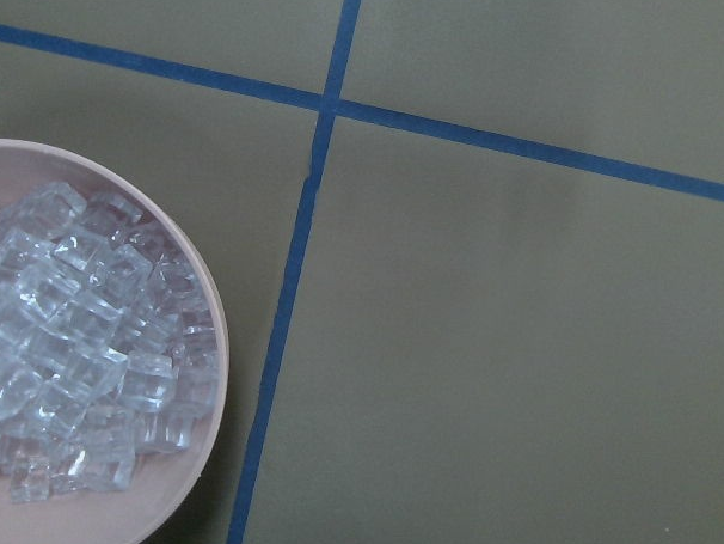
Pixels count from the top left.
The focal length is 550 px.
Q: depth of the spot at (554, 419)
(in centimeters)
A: Roughly 34.7 cm from the viewpoint.
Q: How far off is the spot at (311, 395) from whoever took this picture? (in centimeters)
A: It's 34.5 cm away.
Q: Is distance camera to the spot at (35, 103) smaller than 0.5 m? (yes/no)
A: yes
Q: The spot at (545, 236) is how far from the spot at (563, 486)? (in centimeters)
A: About 15.8 cm apart.
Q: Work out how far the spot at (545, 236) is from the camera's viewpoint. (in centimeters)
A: 34.0 cm or so.
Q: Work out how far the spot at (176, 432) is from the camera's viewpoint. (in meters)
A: About 0.290 m from the camera.
